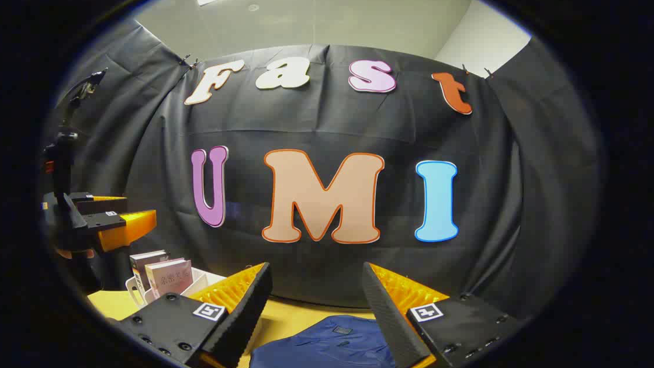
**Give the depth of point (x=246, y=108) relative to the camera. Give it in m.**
approximately 0.57m

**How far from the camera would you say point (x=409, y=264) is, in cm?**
approximately 48cm

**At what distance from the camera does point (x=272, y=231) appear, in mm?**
approximately 521mm

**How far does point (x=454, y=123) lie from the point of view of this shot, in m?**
approximately 0.49m

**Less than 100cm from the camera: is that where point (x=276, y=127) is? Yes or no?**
yes

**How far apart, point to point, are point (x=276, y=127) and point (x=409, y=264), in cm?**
approximately 64cm

